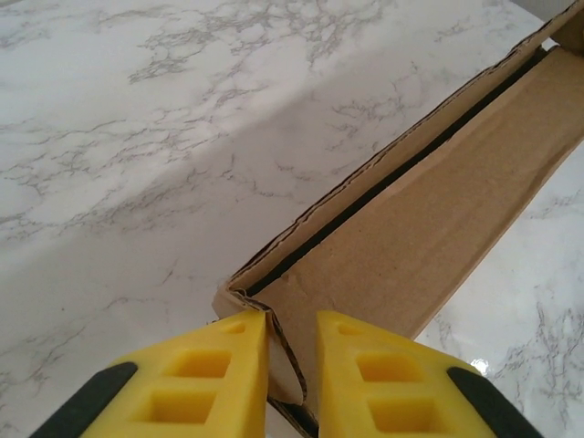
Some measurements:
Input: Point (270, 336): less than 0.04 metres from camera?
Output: No
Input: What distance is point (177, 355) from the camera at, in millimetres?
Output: 69
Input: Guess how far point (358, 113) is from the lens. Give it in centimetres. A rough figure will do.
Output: 39
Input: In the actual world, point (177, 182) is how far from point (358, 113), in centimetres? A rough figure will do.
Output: 21
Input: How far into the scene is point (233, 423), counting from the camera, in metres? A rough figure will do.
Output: 0.05
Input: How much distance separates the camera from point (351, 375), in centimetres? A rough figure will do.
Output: 6
